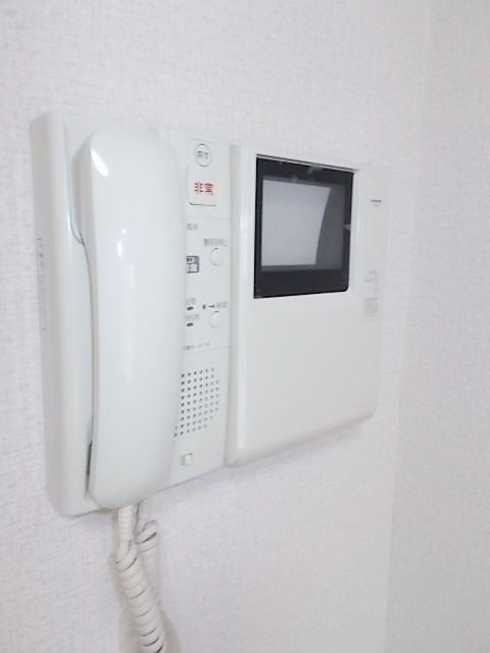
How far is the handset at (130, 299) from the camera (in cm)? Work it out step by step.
Opposite edges: (122, 130), (122, 506)
Physical size: about 23.4 cm
Size in the image = 506 - 130 = 376 px
Focal length: about 490 px
Distance = focal length * physical size / size in the image = 490 * 23.4 / 376 = 30.5 cm
